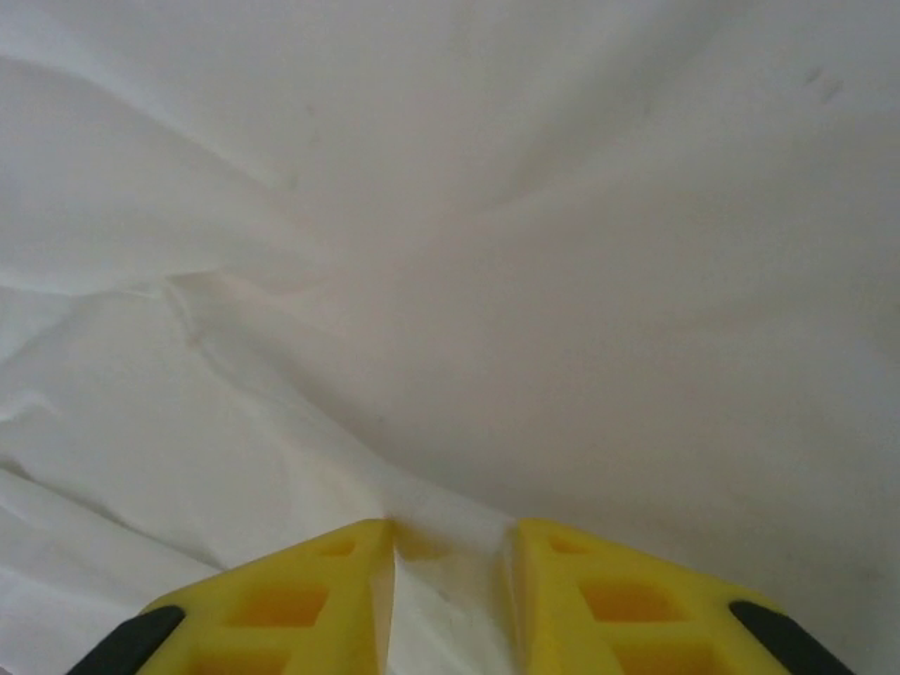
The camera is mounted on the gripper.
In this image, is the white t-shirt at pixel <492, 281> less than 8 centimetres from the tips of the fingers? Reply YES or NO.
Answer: YES
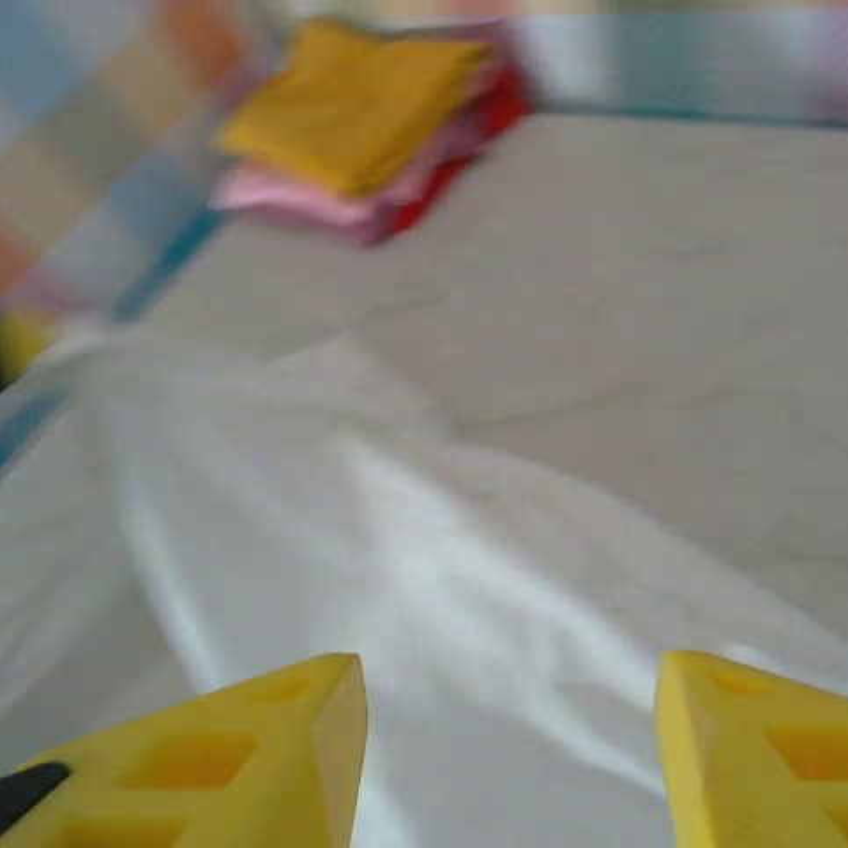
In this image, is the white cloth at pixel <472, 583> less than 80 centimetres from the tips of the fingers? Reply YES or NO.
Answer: YES
